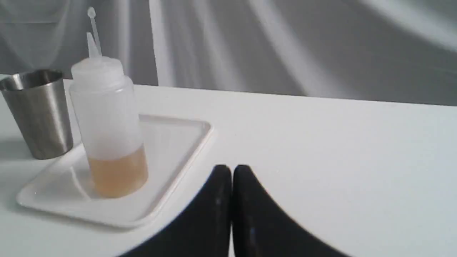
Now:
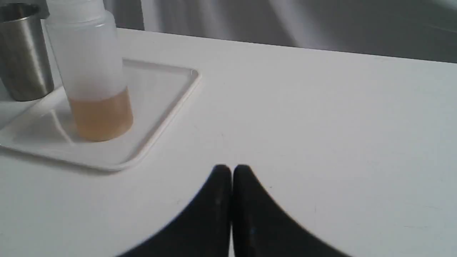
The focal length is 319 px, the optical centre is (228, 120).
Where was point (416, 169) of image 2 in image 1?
[432, 218]
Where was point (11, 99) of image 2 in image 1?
[33, 157]
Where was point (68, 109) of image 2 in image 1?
[86, 166]
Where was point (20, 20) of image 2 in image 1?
[46, 86]
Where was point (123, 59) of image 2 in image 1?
[140, 116]
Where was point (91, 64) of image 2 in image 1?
[110, 125]
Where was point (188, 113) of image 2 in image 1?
[201, 166]
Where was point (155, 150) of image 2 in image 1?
[169, 205]
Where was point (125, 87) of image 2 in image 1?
[142, 145]
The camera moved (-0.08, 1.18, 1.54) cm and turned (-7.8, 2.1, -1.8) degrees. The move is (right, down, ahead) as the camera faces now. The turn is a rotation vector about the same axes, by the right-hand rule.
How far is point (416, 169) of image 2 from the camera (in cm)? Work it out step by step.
In image 1: (432, 218)
Lens distortion: small
Corrected for the turn = (432, 218) rotated by (7.8, -2.1, 1.8) degrees = (407, 176)
Disparity in x = 407 - 416 = -9 px, too small to triangulate
Depth ≈ 38.3 cm
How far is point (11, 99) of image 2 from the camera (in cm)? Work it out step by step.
In image 1: (33, 157)
Lens distortion: small
Corrected for the turn = (33, 157) rotated by (7.8, -2.1, 1.8) degrees = (17, 107)
Disparity in y = 107 - 99 = 8 px, too small to triangulate
Depth ≈ 48.0 cm
